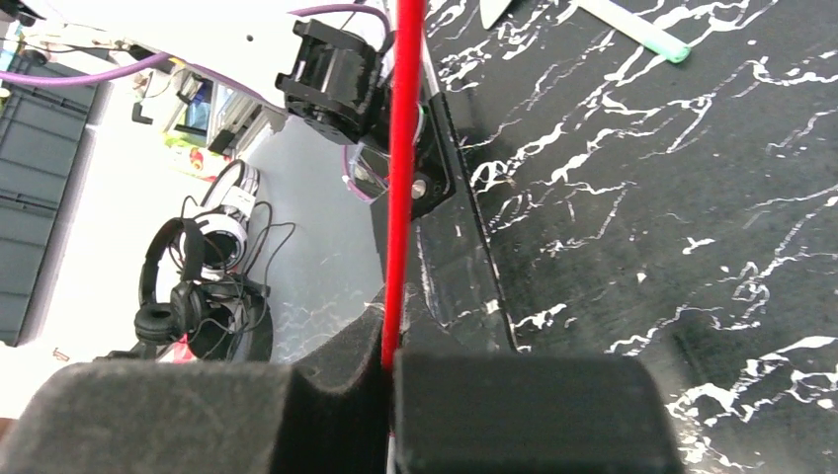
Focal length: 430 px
How broad is the ear cup at column 155, row 326? Report lengths in meters. Leave out the unit.

0.05

Using depth, how far is the ear cup at column 155, row 326 from the white headphones at column 228, row 202? Report lengths in meters. Leave out the unit.

0.21

